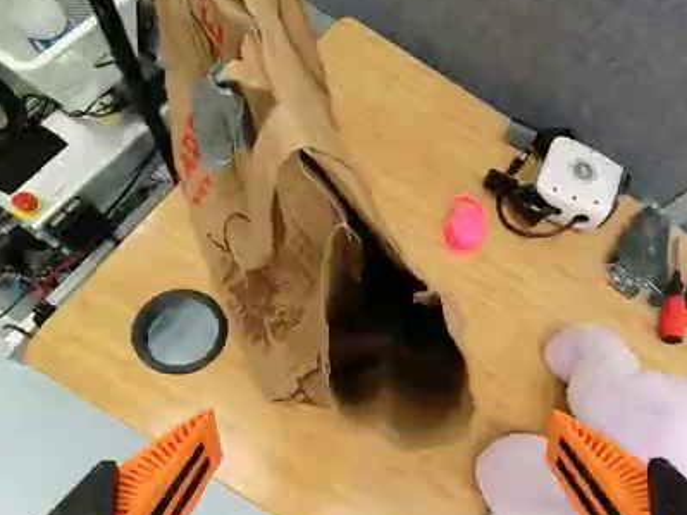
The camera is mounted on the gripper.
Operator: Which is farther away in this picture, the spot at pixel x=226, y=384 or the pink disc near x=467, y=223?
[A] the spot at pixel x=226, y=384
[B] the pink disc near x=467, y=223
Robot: B
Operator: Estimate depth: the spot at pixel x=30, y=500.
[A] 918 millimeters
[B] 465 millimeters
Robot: A
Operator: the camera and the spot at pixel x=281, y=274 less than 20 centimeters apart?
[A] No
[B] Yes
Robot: A
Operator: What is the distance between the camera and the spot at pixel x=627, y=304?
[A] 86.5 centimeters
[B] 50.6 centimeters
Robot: B
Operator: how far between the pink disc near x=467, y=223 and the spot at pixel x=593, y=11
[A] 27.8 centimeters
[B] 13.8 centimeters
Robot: A
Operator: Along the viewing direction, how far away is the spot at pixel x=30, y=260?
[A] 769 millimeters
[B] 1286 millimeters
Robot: A
